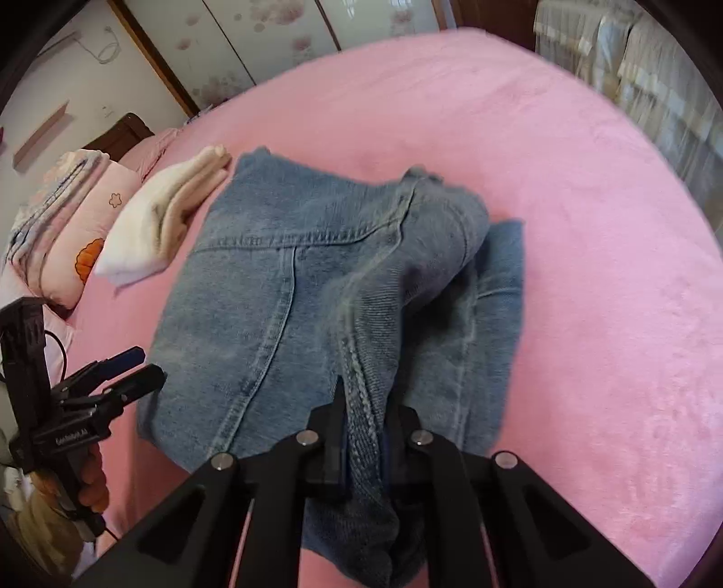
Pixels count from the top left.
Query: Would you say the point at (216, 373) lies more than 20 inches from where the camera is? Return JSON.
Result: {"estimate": false}
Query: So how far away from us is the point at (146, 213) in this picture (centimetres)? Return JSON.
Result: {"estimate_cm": 31.2}
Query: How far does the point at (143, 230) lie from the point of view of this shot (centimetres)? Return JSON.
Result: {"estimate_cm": 31.4}
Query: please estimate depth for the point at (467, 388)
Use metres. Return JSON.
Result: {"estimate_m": 0.135}
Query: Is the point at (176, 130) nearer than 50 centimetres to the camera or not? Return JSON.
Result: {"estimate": false}
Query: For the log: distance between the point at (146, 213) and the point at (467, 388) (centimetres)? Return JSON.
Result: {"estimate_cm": 46.7}
